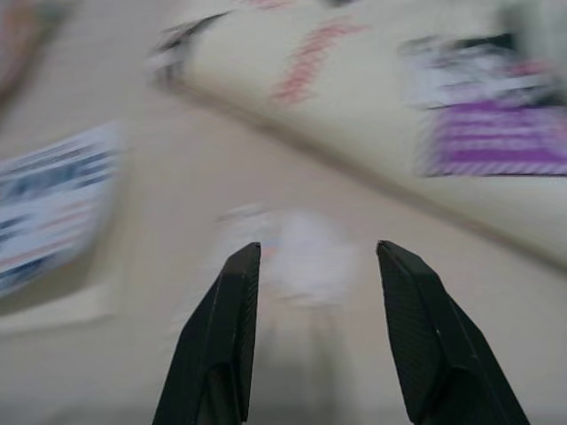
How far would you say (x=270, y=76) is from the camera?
1.288 ft

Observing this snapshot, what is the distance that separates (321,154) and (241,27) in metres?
0.177

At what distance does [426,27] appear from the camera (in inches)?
16.58

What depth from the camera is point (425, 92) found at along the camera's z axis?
1.129 feet

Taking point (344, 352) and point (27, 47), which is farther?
point (27, 47)

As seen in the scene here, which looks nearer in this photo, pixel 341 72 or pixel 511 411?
pixel 511 411

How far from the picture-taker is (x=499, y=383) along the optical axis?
0.063 meters

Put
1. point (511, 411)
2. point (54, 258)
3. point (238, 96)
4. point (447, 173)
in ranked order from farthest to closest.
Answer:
point (238, 96)
point (447, 173)
point (54, 258)
point (511, 411)

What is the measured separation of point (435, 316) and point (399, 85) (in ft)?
1.063

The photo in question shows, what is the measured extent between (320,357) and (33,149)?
373 mm

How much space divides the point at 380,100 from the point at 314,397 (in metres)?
0.270

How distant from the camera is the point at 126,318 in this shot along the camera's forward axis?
0.912ft

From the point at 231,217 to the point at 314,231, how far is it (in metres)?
0.077

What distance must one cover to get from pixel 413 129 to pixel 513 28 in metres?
0.193

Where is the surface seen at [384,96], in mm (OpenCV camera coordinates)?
(99, -110, 353)

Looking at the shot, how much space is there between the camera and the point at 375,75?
36.5 centimetres

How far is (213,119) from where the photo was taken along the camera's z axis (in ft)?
1.487

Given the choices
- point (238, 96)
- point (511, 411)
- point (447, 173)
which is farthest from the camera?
point (238, 96)

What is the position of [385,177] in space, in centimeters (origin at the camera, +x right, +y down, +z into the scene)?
(10.4, -3.1, 36.8)

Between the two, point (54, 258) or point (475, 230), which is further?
point (475, 230)

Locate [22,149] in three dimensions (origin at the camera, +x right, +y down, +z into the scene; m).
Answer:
(-0.287, -0.065, 0.395)

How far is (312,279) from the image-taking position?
303mm

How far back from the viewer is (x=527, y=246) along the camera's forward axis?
0.321 meters
